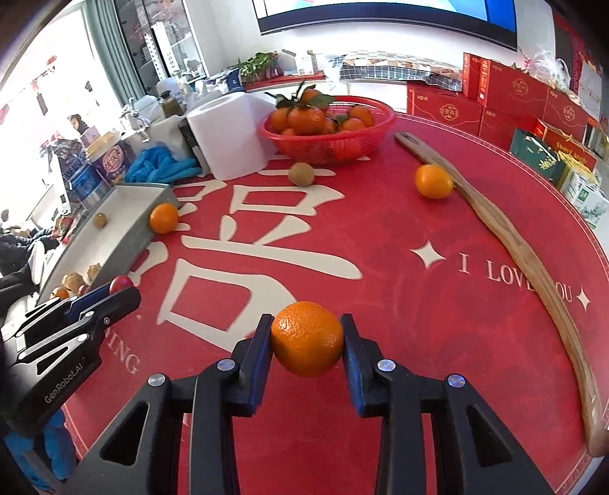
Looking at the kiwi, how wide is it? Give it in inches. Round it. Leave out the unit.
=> 1
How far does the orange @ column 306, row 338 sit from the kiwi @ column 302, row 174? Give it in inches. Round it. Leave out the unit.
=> 7
